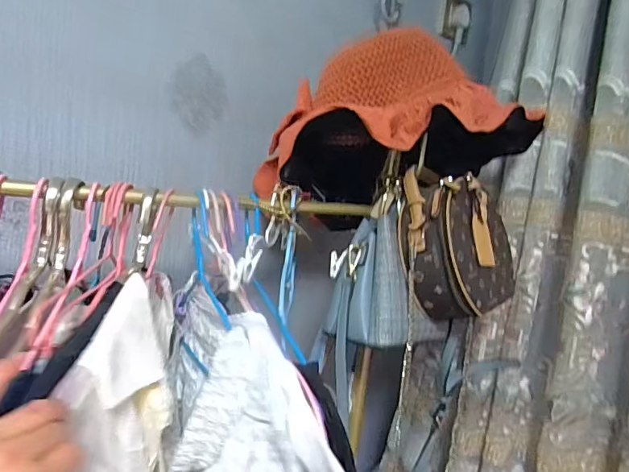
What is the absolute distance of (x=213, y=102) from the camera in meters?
0.762

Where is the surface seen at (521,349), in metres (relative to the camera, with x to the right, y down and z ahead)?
(0.324, 0.178, 0.747)

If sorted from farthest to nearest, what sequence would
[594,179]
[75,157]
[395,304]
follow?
[594,179] → [75,157] → [395,304]

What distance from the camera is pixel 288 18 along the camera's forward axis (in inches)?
31.42

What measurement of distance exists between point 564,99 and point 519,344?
38.5 cm

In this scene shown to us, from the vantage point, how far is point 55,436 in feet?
1.016

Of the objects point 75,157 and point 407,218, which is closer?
point 407,218

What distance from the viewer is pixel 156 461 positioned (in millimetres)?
473

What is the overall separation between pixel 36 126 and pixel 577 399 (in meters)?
0.887

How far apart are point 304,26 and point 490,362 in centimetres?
63.5

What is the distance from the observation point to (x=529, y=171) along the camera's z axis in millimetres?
751

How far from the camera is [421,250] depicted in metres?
0.561

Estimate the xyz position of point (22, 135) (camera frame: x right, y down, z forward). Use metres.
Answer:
(-0.383, -0.131, 0.625)

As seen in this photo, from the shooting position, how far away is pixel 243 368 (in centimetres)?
43.2

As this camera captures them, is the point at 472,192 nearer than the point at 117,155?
Yes

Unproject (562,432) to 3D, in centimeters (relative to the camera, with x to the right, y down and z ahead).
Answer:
(38.9, 30.9, 74.9)

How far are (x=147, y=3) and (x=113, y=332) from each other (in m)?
0.489

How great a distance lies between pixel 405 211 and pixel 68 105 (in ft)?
1.554

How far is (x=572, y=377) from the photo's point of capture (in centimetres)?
74.1

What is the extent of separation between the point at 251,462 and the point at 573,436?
0.587 meters

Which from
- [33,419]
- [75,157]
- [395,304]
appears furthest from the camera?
[75,157]

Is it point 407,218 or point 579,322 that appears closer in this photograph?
point 407,218

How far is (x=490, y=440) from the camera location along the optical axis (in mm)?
758
